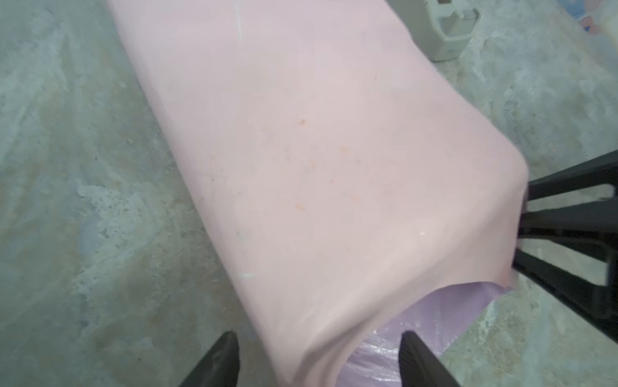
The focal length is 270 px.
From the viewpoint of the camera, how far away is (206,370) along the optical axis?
3.02 inches

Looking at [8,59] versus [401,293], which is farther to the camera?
[8,59]

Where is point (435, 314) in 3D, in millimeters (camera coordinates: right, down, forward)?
(84, 75, 180)

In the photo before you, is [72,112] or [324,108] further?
[72,112]

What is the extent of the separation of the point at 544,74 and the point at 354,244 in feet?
1.33

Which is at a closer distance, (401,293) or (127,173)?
(401,293)

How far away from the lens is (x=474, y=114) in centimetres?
14.1

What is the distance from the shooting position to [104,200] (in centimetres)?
16.3

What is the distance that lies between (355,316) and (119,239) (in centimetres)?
13.7

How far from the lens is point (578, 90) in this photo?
33.9cm

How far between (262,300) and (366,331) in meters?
0.04

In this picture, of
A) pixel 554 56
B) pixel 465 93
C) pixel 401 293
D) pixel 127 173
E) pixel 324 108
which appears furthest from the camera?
pixel 554 56

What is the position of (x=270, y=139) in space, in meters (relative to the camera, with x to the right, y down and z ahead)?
(-0.015, -0.020, 0.111)

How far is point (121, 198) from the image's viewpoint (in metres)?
0.17

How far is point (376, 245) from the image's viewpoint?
0.10 meters

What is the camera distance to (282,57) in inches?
5.09

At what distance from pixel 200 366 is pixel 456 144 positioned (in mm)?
131

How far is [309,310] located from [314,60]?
105 millimetres

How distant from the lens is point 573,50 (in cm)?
38.0

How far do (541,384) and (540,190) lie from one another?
12.3cm

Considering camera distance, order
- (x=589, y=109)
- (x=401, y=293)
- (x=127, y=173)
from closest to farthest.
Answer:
(x=401, y=293), (x=127, y=173), (x=589, y=109)

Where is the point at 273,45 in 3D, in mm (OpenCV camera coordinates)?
(-17, -66, 131)

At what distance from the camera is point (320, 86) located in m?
0.13
